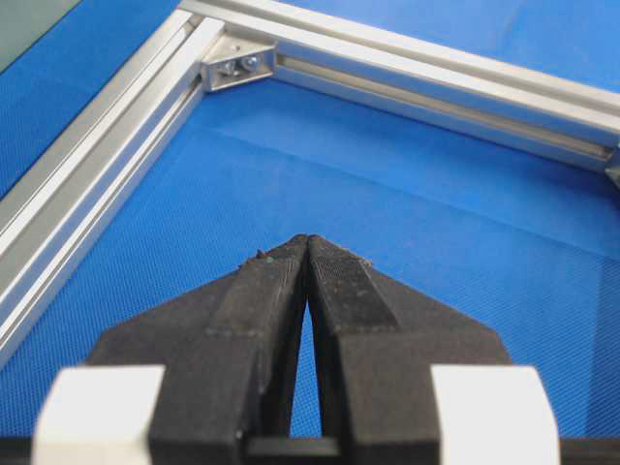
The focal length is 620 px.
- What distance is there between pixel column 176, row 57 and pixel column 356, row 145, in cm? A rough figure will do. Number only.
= 10
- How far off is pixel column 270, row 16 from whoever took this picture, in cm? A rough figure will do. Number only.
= 33
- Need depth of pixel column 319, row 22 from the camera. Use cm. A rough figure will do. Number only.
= 33
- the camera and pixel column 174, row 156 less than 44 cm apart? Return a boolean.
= true
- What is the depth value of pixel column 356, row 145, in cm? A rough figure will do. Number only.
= 31
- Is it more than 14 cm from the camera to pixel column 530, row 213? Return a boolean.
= true
